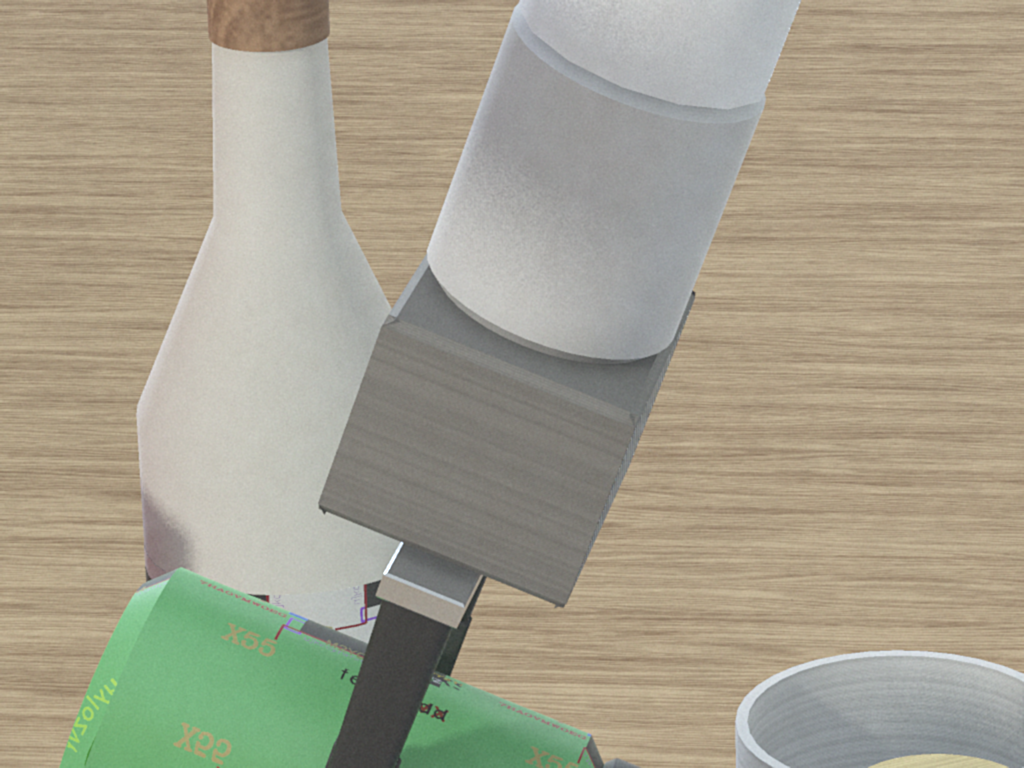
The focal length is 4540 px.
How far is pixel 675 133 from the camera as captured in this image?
89.2cm

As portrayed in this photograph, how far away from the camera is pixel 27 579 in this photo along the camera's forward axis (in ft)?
12.375

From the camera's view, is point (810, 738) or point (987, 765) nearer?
point (987, 765)

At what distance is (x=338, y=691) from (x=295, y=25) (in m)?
0.204

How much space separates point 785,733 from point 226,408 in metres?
0.184

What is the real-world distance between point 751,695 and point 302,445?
147mm

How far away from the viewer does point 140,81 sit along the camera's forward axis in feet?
16.564

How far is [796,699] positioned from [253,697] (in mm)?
269

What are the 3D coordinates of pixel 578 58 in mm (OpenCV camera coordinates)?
(13, -64, 889)

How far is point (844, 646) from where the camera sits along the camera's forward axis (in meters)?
3.609

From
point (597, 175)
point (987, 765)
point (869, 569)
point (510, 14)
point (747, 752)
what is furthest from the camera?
point (510, 14)

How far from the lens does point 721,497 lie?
12.792 ft

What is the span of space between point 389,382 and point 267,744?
95mm

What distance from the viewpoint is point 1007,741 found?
119.9cm

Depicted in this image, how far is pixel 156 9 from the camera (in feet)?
17.417

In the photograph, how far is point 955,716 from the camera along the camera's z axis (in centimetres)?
120.7

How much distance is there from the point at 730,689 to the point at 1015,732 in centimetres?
234.9

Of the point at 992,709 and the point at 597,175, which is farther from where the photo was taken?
the point at 992,709

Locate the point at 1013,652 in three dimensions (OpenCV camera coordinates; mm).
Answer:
(396, 212, 3590)

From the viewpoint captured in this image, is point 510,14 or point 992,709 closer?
point 992,709

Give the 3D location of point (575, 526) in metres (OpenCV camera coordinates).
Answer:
(0.013, 0.029, 0.915)

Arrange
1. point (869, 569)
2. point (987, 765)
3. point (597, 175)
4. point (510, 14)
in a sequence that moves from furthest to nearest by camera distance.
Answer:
point (510, 14) > point (869, 569) > point (987, 765) > point (597, 175)

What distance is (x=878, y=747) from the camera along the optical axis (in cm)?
121.4
